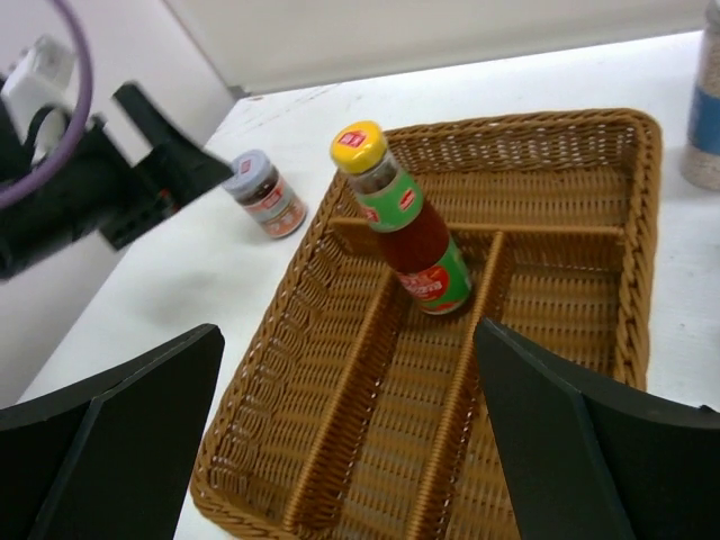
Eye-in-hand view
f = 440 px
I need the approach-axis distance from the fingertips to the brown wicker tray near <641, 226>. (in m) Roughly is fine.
Around 0.13 m forward.

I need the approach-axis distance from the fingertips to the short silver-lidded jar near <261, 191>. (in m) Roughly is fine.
Around 0.31 m forward.

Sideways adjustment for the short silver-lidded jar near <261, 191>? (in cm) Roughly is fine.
11 cm to the left to line up with the short silver-lidded jar near <261, 191>.

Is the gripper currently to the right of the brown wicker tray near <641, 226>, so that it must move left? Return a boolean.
false

